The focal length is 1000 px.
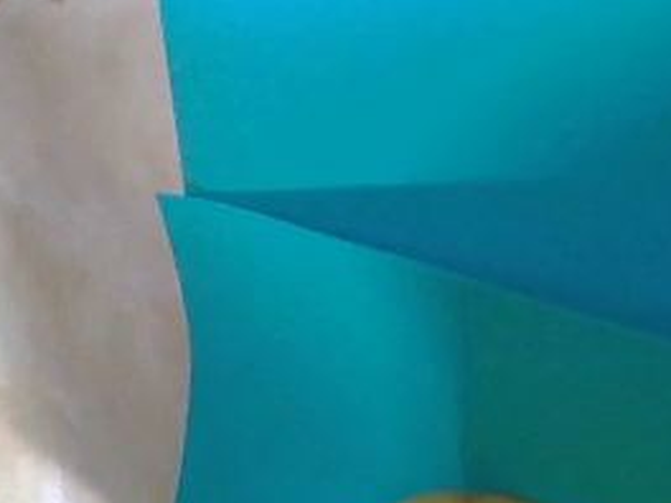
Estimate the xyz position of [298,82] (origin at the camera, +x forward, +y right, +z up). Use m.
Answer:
(0.100, -0.004, 0.017)

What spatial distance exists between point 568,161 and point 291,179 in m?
0.036

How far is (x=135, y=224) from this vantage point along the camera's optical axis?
136 millimetres

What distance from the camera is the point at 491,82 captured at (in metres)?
0.080

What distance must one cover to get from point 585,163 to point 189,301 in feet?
0.210

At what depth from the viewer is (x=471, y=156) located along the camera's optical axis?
0.084 m

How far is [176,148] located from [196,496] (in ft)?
0.150

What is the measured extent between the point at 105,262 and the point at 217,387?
0.032 metres

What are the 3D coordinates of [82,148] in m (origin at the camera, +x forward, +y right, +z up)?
(0.144, -0.035, 0.015)

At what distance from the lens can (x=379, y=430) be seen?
0.102 m

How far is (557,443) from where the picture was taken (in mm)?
84

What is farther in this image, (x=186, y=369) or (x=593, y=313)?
(x=186, y=369)

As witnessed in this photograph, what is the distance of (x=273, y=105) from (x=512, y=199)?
33mm

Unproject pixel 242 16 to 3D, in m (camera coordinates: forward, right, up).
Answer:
(0.105, -0.010, 0.025)

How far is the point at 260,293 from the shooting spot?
0.370 ft

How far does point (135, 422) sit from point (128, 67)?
2.10 inches

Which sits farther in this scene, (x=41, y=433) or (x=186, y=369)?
(x=41, y=433)

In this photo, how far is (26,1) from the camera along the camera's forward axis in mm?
146

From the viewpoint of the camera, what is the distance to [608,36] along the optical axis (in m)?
0.070

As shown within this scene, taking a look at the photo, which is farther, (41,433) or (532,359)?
(41,433)

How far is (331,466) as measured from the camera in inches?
4.34

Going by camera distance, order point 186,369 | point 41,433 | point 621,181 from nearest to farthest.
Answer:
point 621,181 < point 186,369 < point 41,433

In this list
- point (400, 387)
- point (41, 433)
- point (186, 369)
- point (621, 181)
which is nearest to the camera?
point (621, 181)
